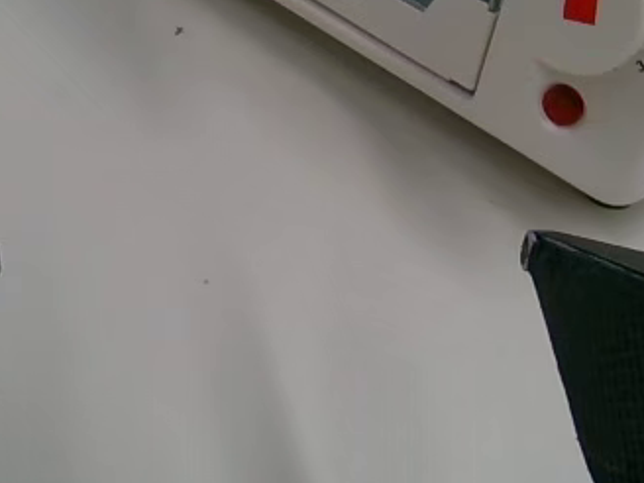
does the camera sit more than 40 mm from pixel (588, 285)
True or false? true
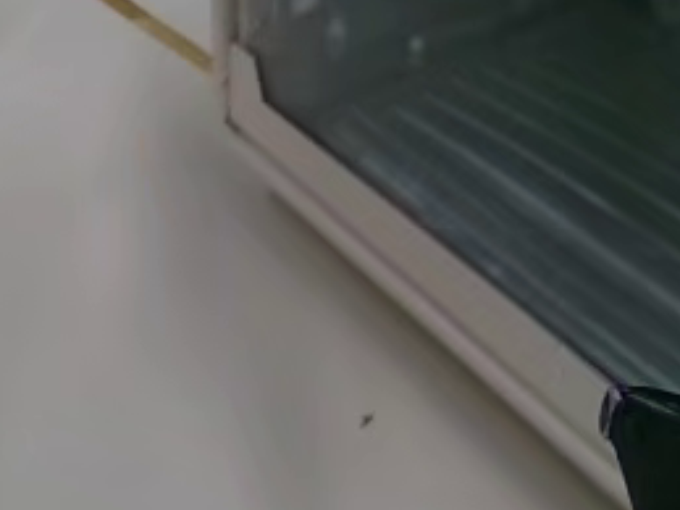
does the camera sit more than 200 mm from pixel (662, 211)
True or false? true
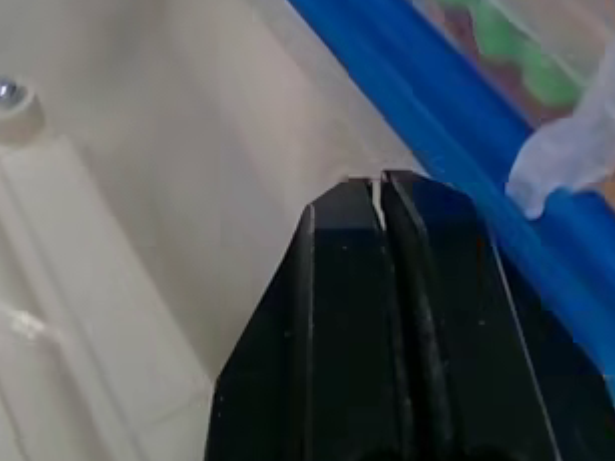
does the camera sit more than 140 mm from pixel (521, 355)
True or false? false
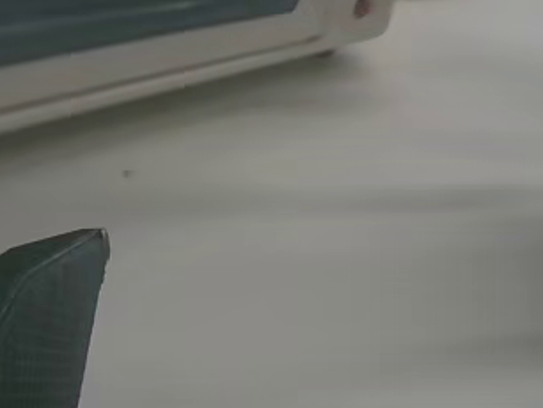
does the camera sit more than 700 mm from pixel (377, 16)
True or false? false
